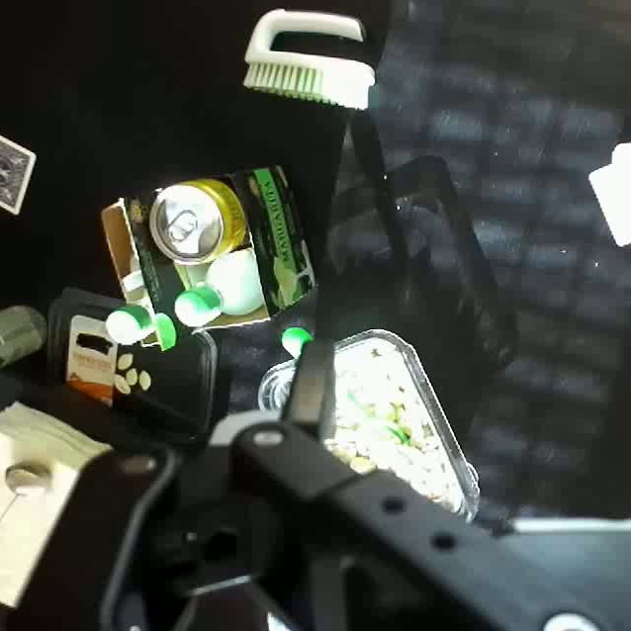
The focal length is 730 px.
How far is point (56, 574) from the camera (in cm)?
8.6
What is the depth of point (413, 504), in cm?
9.2
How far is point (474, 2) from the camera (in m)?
0.569
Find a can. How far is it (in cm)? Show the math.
Location: (199, 228)
Opposite edges: (153, 238), (240, 203)
Span in pixels = √((240 - 153)² + (238 - 203)²) = 94 px
True span ≈ 6.4 cm
Distance = focal length · true span / span in pixels = 730 · 6.4 / 94 = 49.7 cm
